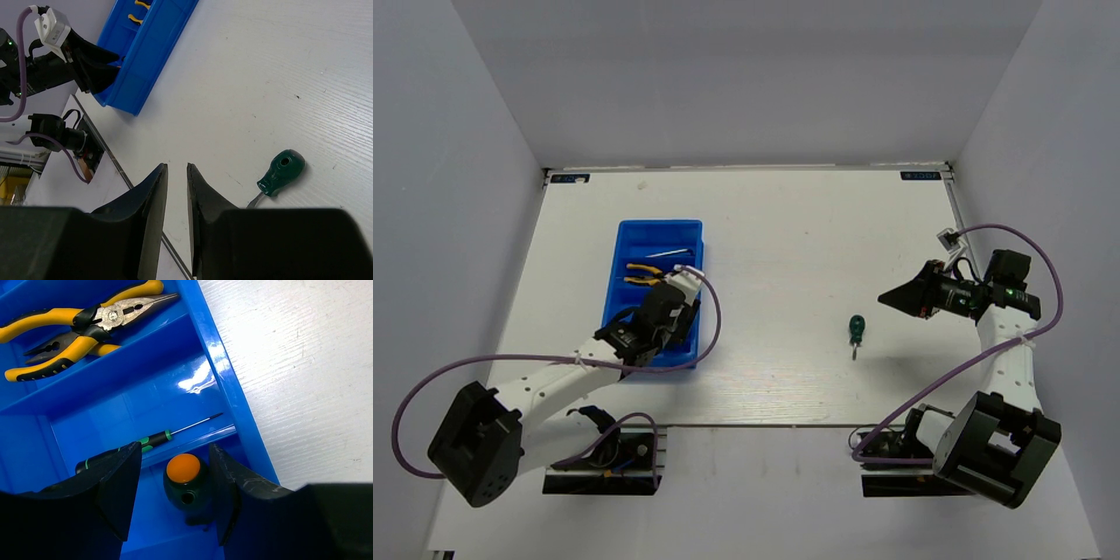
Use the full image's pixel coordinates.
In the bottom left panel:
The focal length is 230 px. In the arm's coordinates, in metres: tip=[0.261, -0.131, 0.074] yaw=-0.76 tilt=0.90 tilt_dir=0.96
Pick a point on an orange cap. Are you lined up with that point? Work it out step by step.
Orange cap: at (184, 481)
Where the gripper would land if lowered vertically: (188, 441)
Error right in the image ≈ 0.008 m
Error up in the image ≈ -0.021 m
Image right, in the arm's axes = (cos(yaw), sin(yaw)) = (cos(-0.76), sin(-0.76)) = (0.725, -0.689)
Image up, in the arm's axes = (-sin(yaw), cos(yaw)) = (0.689, 0.725)
Move = error right * image right + error up * image up = 0.008 * (0.725, -0.689) + (-0.021) * (0.689, 0.725) = (-0.009, -0.021) m
Target = tip + move = (0.261, -0.131) + (-0.009, -0.021) = (0.252, -0.152) m
Distance to move = sqrt((-0.009)^2 + (-0.021)^2) = 0.023 m
Lined up (within 0.02 m)? 0.023 >= 0.02, so no
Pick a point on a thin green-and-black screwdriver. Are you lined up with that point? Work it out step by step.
Thin green-and-black screwdriver: at (156, 439)
Where the gripper would land if lowered vertically: (188, 441)
Error right in the image ≈ -0.028 m
Error up in the image ≈ 0.001 m
Image right, in the arm's axes = (cos(yaw), sin(yaw)) = (cos(-0.76), sin(-0.76)) = (0.725, -0.689)
Image up, in the arm's axes = (-sin(yaw), cos(yaw)) = (0.689, 0.725)
Move = error right * image right + error up * image up = -0.028 * (0.725, -0.689) + 0.001 * (0.689, 0.725) = (-0.020, 0.020) m
Target = tip + move = (0.261, -0.131) + (-0.020, 0.020) = (0.241, -0.111) m
Distance to move = sqrt((-0.020)^2 + 0.020^2) = 0.028 m
Lined up (within 0.02 m)? 0.028 >= 0.02, so no
